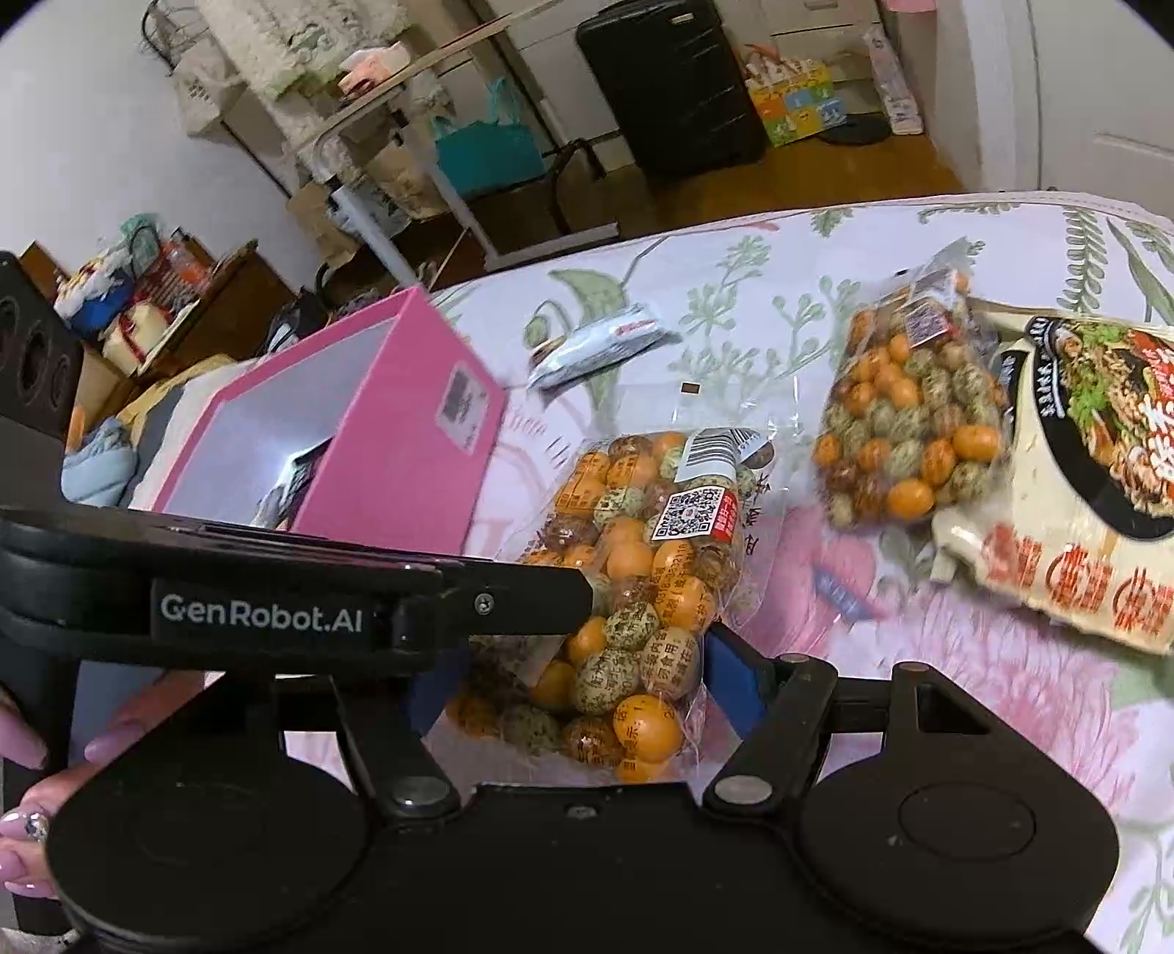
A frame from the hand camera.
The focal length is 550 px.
### More than 0.06 m wide: is that true of the small silver snack packet? (yes/no)
no

### Would you say the black suitcase or the pink box is farther from the camera?
the black suitcase

### Can u tell how long the small silver snack packet is
0.089 m

### Along the viewing direction, how far away is the small silver snack packet?
0.337 m

